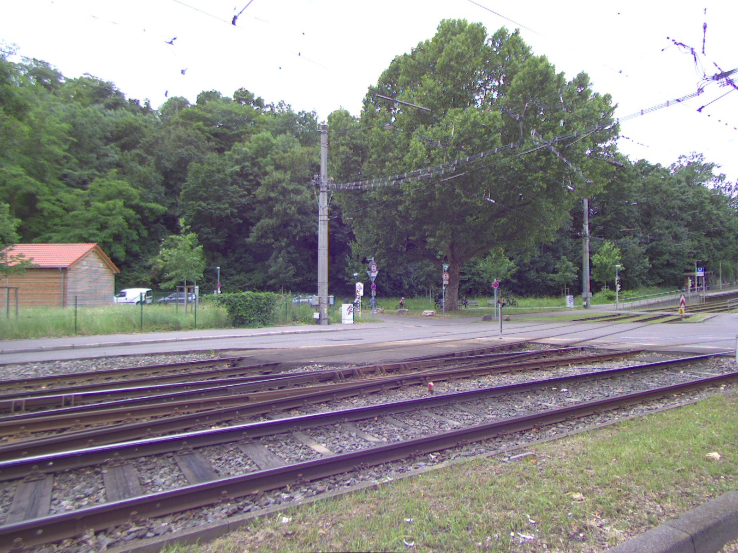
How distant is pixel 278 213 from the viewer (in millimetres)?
51055

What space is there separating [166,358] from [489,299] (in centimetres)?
4404

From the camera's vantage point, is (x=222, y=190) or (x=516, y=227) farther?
(x=222, y=190)

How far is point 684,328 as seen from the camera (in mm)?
19951

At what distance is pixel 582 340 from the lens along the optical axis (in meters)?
14.8

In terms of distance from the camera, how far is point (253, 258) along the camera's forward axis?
185ft

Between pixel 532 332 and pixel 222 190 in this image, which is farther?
pixel 222 190

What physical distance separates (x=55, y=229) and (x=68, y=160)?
11081 millimetres

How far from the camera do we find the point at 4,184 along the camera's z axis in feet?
144

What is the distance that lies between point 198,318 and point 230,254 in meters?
33.2

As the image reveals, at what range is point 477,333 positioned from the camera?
56.0 ft

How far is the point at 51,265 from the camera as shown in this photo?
29.9 m

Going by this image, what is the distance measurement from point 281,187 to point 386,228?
21.1 meters

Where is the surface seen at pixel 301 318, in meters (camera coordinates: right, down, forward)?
(-3.86, 2.32, 25.85)

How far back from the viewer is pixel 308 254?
191ft

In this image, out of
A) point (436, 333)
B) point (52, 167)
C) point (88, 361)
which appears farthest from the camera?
point (52, 167)

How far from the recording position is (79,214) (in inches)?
1872

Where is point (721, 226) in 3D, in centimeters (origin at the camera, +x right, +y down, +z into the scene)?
(5206, -702, 6862)

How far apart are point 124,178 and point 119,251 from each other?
9188mm

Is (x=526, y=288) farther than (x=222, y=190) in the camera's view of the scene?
Yes

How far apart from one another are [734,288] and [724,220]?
11524 mm

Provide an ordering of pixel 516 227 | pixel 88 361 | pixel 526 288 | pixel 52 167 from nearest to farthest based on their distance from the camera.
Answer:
pixel 88 361 → pixel 516 227 → pixel 52 167 → pixel 526 288

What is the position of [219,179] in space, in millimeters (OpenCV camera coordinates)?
(-17712, -11028, 53498)
